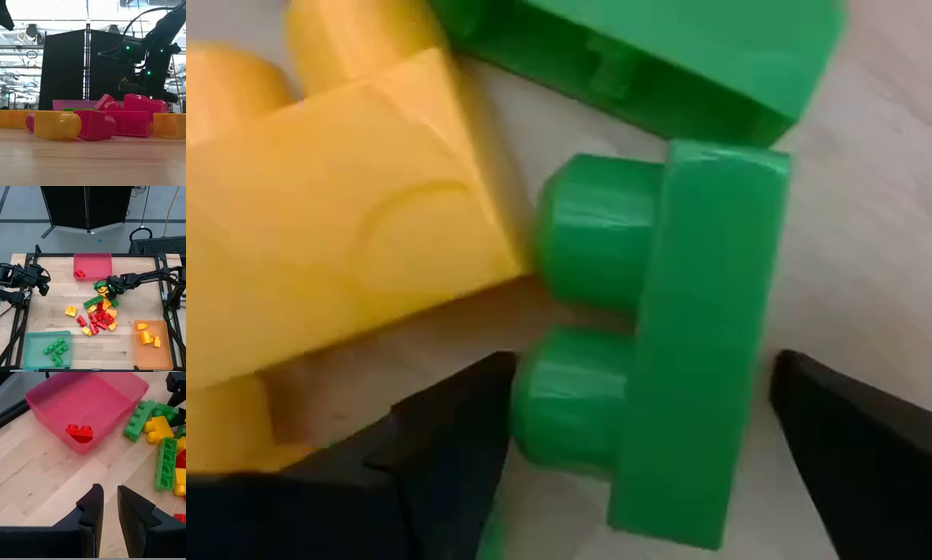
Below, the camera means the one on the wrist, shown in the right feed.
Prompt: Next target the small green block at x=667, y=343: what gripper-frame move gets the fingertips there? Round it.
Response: Right: 0 cm, then up: 2 cm, then back: 2 cm

